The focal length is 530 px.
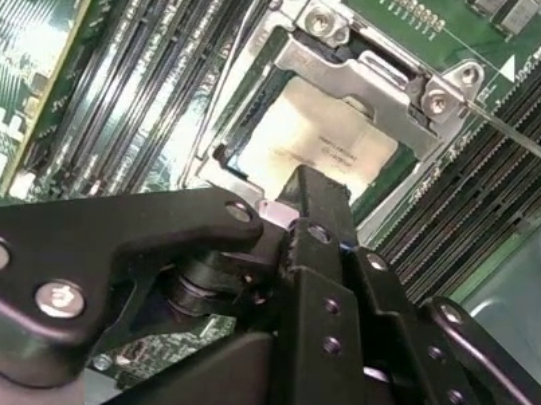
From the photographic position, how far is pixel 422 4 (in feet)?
0.539

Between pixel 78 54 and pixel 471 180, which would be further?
pixel 471 180

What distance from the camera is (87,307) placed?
0.233 ft

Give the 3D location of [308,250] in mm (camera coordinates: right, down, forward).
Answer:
(8, 10, 116)

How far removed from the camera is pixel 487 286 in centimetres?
21.0

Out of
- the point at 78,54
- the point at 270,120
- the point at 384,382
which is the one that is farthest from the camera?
the point at 270,120

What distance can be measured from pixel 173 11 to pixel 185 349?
0.140m

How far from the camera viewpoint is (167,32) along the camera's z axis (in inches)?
6.56

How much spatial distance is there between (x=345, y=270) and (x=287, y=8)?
0.278 ft

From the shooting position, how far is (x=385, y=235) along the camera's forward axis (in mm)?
201

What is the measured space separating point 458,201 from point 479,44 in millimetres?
55

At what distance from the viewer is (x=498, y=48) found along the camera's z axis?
0.170 meters

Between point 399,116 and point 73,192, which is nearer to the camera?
point 399,116

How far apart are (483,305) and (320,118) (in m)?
0.103

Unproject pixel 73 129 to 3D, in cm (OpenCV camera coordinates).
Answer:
(-6.6, -2.5, 18.0)

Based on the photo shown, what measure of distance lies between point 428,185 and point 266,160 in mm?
60

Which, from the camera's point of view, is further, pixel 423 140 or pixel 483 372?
pixel 423 140

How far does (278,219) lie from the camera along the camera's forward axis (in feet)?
0.453

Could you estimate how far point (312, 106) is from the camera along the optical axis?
17.1cm

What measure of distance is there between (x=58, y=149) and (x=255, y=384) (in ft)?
0.438

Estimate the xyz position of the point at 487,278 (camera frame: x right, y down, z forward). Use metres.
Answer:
(0.087, 0.030, 0.210)

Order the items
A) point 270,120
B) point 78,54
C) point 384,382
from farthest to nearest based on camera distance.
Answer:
point 270,120 → point 78,54 → point 384,382

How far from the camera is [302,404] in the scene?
6.8 cm
